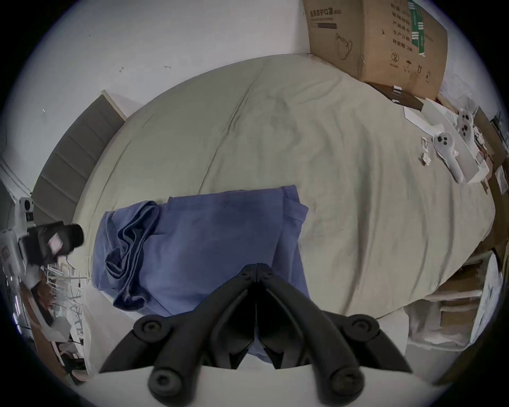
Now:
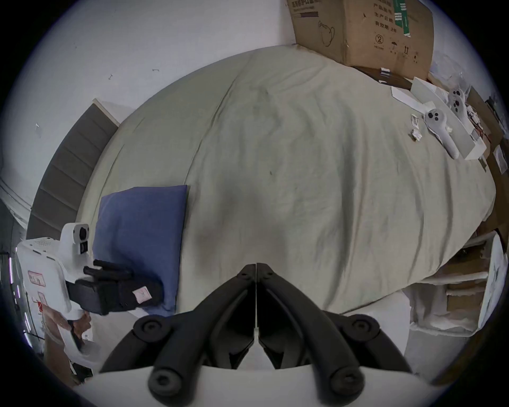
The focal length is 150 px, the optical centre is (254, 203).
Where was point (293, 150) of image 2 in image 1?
[312, 168]
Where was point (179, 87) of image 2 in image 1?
[191, 87]
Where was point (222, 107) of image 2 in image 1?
[238, 114]
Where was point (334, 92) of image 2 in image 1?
[351, 110]
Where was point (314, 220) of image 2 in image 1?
[331, 241]
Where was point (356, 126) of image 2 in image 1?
[372, 147]
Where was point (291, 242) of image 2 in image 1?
[309, 261]
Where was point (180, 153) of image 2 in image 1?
[193, 158]
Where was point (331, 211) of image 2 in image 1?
[347, 233]
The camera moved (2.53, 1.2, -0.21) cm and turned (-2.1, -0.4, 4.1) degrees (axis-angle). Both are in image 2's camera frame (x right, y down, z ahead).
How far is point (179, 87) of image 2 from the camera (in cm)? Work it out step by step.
Same point in image 1: (191, 87)
Lens distortion: too large to triangulate
Estimated depth: about 55.6 cm
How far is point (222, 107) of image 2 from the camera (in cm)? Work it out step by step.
Same point in image 1: (238, 114)
Lens distortion: too large to triangulate
Estimated depth: about 29.8 cm
